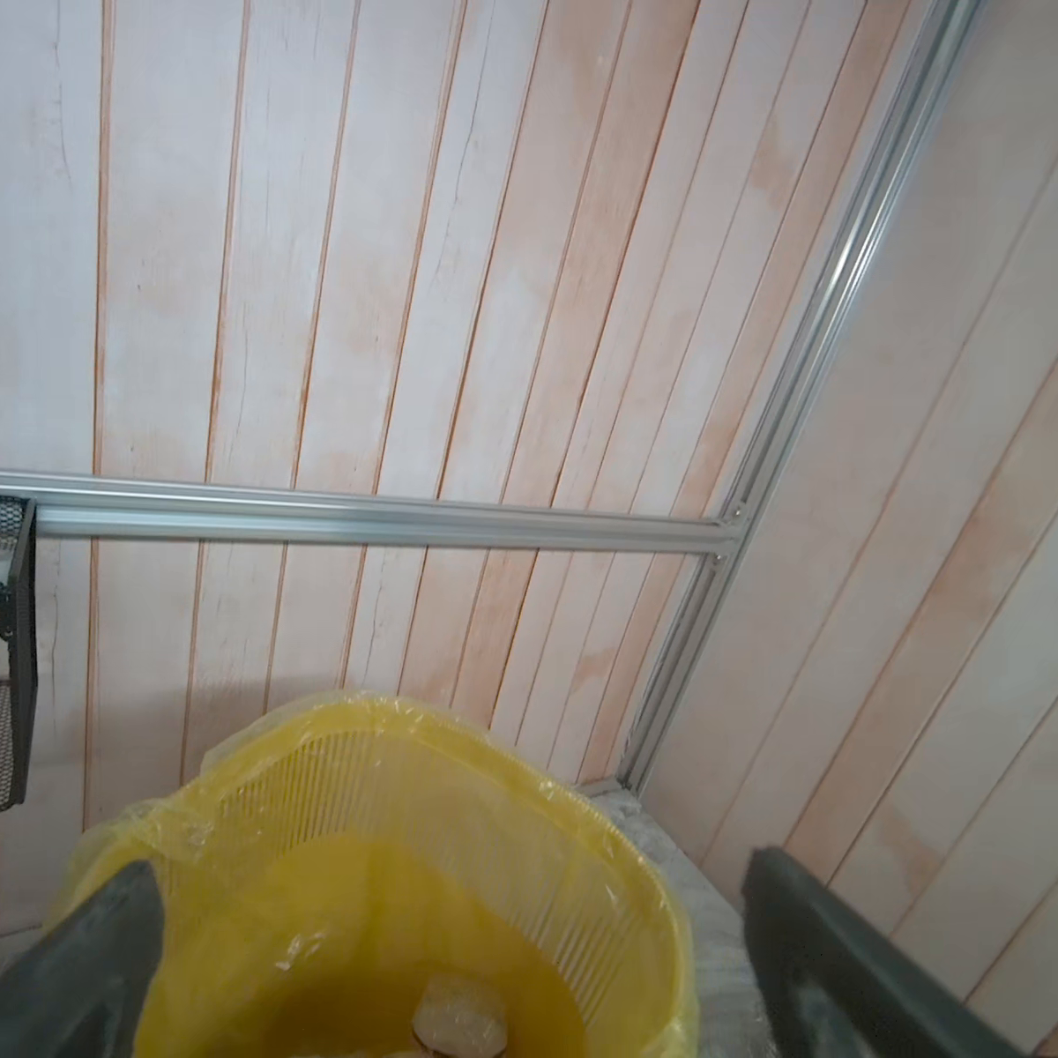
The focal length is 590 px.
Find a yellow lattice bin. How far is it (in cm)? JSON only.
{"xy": [367, 853], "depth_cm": 41.1}
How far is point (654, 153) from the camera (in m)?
0.508
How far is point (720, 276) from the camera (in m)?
0.593
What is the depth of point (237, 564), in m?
0.482
